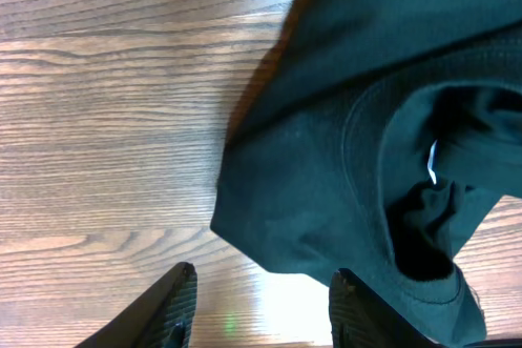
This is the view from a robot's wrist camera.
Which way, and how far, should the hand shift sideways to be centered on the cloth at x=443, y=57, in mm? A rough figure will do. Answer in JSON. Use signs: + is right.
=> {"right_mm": 100}
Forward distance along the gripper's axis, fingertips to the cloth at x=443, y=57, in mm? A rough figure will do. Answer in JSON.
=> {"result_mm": 125}
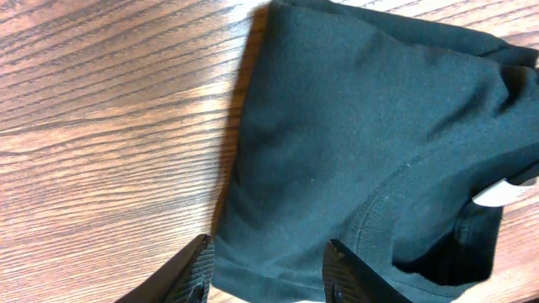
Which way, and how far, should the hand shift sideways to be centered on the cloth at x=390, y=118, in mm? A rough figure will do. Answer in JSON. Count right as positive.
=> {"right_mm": 69}
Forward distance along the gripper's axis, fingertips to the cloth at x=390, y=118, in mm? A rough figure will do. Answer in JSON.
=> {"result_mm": 78}
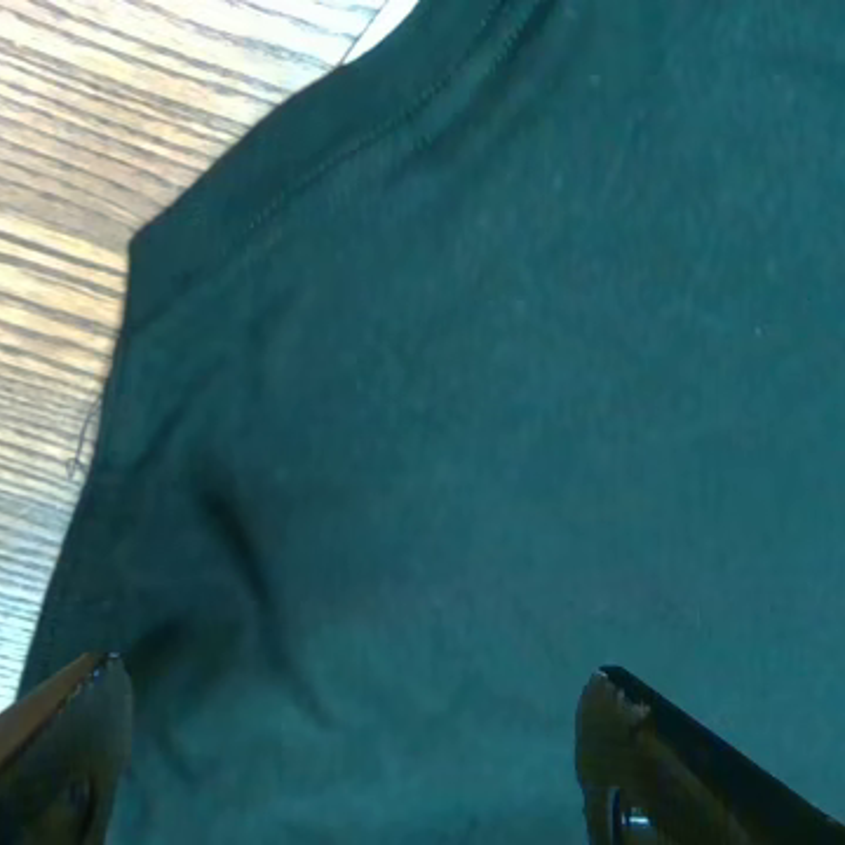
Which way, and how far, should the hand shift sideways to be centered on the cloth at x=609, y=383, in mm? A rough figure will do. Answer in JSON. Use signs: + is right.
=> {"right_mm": 72}
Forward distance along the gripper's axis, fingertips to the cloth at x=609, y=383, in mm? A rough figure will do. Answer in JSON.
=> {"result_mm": 132}
